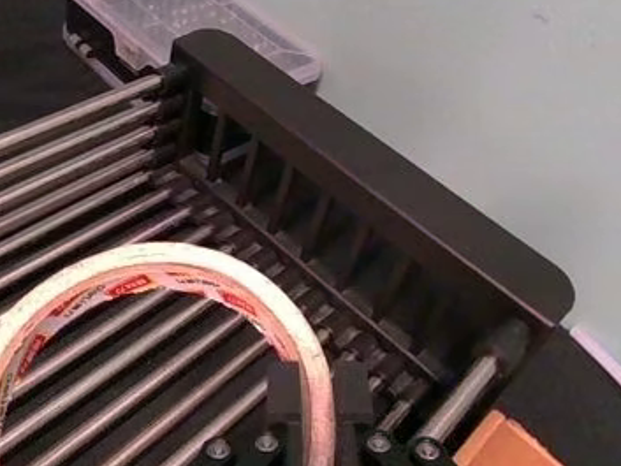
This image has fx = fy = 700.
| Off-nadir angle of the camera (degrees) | 45 |
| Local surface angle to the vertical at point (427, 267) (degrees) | 10 |
